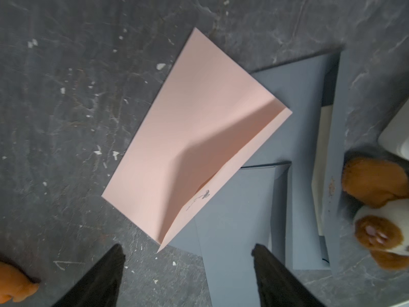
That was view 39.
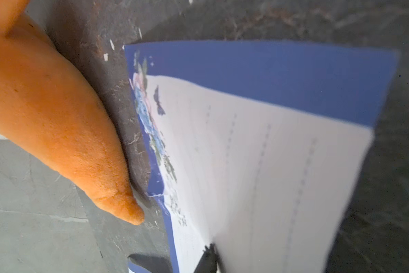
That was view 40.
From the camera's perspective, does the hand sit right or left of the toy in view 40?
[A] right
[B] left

[A] right

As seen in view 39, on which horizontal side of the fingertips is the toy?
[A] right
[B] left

[A] right

